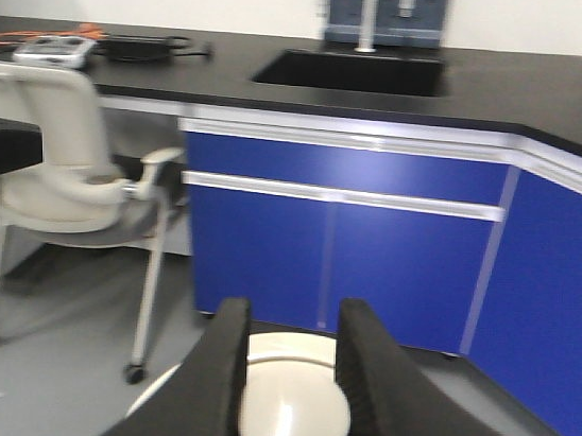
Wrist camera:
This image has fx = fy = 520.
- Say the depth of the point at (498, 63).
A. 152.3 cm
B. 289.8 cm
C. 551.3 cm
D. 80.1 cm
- A. 152.3 cm
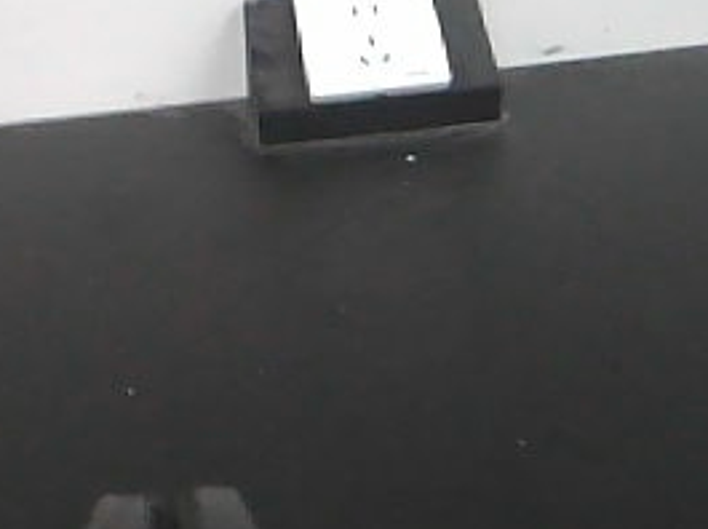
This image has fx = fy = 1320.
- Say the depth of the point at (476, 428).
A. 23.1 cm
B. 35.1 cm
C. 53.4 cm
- C. 53.4 cm
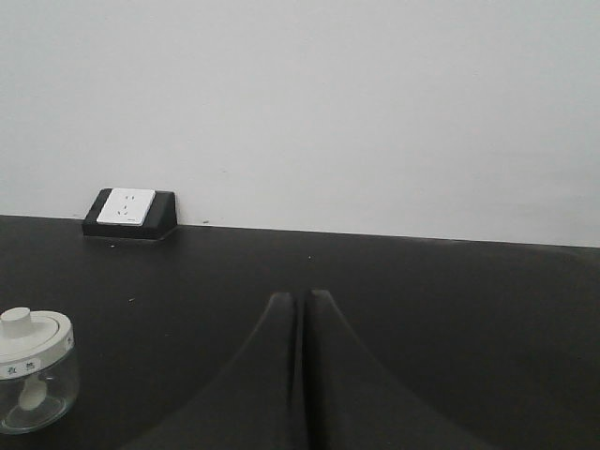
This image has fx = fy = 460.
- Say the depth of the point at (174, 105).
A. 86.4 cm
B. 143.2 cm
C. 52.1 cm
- A. 86.4 cm
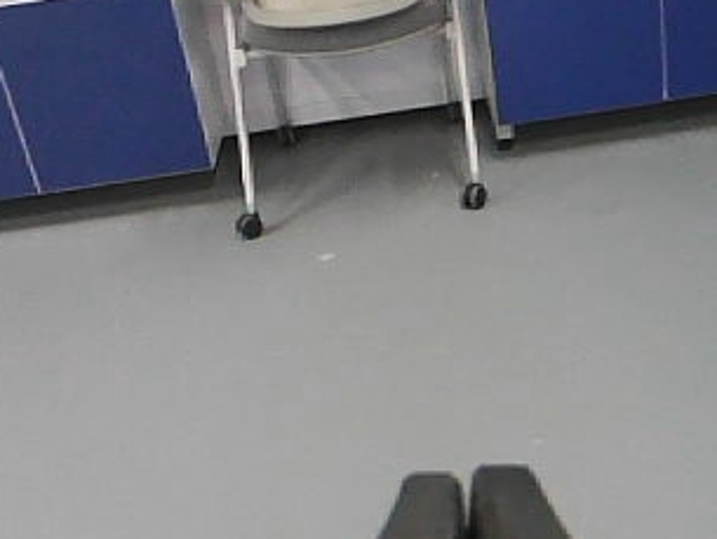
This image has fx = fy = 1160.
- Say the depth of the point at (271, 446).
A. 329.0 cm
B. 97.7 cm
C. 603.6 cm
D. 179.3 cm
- D. 179.3 cm
